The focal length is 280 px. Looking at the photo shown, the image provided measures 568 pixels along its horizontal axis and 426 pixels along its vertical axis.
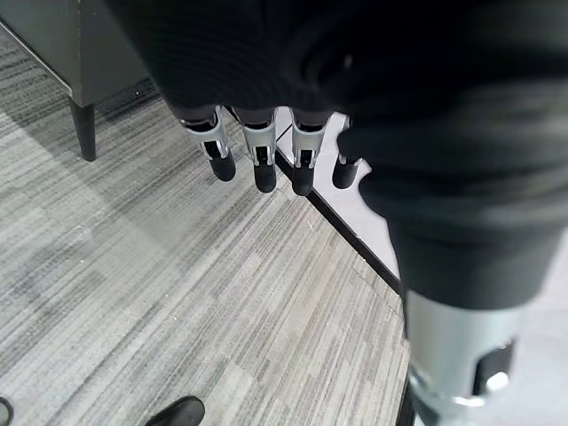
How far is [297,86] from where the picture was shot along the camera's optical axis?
0.061 m

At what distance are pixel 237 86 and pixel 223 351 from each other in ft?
2.090

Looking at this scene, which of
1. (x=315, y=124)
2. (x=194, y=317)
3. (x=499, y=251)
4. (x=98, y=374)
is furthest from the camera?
(x=194, y=317)

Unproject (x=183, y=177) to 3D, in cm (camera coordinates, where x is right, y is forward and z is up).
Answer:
(-25.8, 67.9, 12.9)

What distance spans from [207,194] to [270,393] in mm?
495

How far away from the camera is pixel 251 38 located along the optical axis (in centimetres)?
5.1

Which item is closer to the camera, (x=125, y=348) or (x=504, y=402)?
(x=125, y=348)

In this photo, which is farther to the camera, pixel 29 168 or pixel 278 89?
pixel 29 168

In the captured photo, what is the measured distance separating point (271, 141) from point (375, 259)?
0.891 metres

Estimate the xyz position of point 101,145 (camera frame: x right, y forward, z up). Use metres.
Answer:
(-0.397, 0.594, 0.178)

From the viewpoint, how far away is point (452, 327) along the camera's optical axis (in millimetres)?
65

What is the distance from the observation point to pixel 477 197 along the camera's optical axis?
0.164 ft

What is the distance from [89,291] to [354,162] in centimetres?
56.5

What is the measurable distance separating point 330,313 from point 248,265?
29.7cm

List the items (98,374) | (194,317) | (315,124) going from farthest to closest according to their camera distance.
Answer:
(194,317) > (98,374) > (315,124)

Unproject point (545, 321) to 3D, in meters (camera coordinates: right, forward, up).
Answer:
(0.698, 0.770, -0.249)

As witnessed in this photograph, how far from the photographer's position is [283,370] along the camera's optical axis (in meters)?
0.683

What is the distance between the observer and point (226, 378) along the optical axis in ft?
1.978

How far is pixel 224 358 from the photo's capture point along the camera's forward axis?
0.612 m

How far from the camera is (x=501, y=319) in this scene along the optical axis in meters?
0.061

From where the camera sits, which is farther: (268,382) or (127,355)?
(268,382)

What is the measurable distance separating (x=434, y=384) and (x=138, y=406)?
591 millimetres

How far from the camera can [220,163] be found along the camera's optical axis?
6.00 inches
